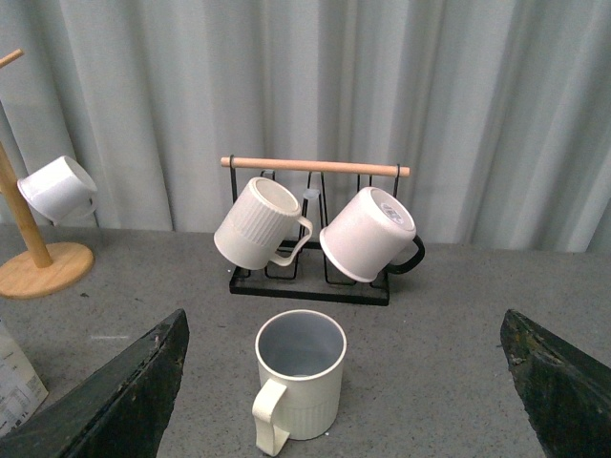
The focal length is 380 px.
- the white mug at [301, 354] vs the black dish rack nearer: the white mug
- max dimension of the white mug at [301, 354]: 11.9 cm
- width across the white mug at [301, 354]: 7.0 cm
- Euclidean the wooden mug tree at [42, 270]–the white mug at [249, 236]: 35.1 cm
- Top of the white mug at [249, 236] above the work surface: 16.4 cm
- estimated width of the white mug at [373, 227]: 10.8 cm
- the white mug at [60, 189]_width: 8.6 cm
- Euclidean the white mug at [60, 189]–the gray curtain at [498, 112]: 64.0 cm
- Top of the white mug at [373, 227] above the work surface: 16.2 cm
